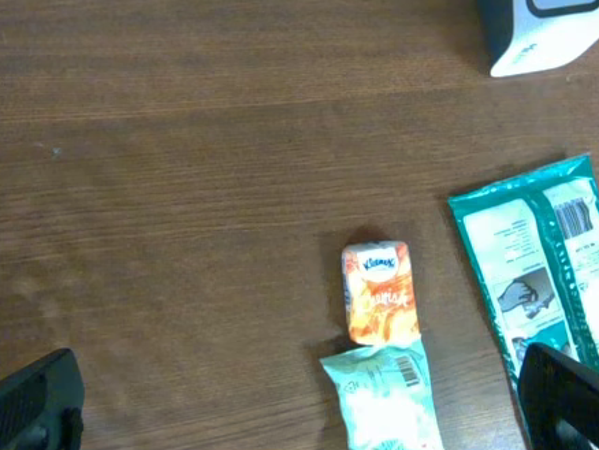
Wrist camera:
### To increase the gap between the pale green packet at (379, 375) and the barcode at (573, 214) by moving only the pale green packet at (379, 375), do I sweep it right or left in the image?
left

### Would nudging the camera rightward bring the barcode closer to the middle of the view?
yes

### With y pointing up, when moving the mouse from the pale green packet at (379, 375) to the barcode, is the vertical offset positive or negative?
positive

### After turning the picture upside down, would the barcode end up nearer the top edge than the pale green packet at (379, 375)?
no

